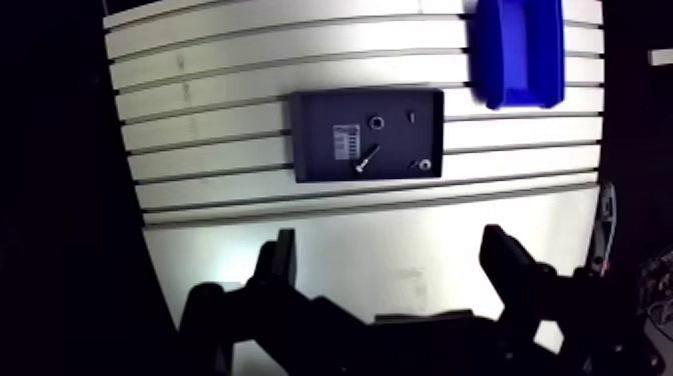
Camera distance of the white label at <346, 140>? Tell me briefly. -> Depth: 54.1 centimeters.
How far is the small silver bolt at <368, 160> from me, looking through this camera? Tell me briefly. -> Somewhere near 54.3 centimeters.
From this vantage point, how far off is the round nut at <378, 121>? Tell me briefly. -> The depth is 52.9 centimeters.
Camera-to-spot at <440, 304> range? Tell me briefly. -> It's 63.1 centimeters away.
